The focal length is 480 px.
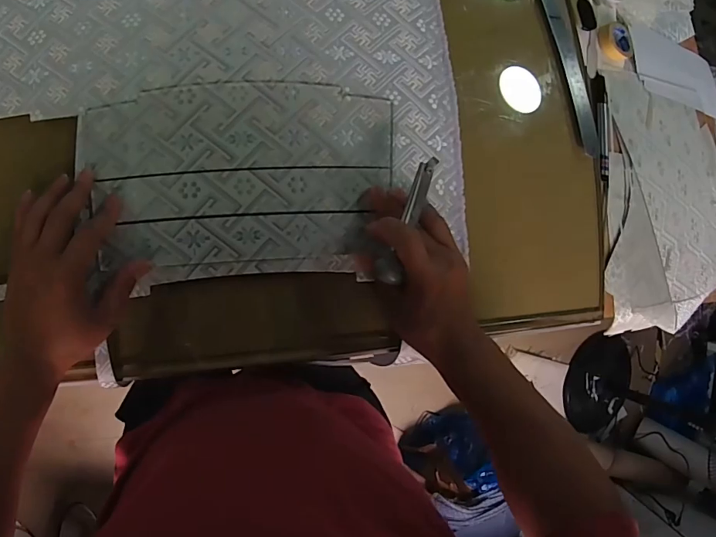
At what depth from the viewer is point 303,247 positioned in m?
0.405

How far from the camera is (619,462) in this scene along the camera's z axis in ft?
5.274

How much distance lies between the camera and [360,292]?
0.428m

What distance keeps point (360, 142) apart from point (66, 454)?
123.5 cm

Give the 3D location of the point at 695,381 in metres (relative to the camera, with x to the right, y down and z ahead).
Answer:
(1.605, 0.452, 1.763)

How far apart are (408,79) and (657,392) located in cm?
202.5

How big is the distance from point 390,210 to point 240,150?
0.461 ft

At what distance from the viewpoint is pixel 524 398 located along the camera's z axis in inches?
14.35

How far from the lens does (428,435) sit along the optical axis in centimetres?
139.2

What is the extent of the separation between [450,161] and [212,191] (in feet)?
0.722

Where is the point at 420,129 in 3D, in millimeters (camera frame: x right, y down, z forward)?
(60, -131, 432)

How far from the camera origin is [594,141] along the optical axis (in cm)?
50.4

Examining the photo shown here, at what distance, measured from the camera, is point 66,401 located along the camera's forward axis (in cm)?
118.7

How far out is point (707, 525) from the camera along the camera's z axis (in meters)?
1.307

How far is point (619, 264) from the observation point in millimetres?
534

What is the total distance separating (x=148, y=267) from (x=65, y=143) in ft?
0.449

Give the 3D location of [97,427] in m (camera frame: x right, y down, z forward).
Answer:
(-0.783, 0.471, 1.217)
